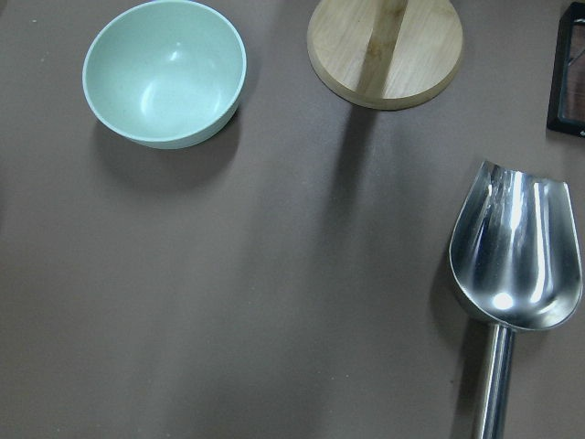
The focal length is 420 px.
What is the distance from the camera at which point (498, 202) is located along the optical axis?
0.345m

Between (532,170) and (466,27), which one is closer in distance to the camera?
(532,170)

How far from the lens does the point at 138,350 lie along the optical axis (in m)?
0.337

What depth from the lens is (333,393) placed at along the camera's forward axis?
1.066 feet

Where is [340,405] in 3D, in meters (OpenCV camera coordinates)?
(0.036, 0.143, 0.322)

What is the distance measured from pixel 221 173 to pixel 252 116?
0.204 feet

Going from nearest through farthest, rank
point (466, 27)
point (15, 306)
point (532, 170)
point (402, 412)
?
point (402, 412) < point (15, 306) < point (532, 170) < point (466, 27)

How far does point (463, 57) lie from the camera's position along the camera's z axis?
0.406 meters

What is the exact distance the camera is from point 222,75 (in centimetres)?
38.5

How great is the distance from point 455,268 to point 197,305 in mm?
204

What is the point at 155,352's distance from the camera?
1.103 feet

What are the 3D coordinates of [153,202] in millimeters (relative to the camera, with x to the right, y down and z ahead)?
(-124, -14, 372)

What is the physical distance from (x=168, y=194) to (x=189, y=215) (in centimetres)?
2.8

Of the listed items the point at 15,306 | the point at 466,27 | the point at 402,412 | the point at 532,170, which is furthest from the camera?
the point at 466,27

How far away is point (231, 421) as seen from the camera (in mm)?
321

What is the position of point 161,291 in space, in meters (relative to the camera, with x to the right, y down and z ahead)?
(-0.109, 0.060, 0.350)

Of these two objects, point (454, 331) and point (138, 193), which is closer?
point (454, 331)

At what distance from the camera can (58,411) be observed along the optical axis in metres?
0.325

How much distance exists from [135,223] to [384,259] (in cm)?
21.5

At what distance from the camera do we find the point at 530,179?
357mm

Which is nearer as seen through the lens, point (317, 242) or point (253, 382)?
point (253, 382)

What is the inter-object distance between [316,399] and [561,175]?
284mm

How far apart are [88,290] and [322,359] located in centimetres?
20.1
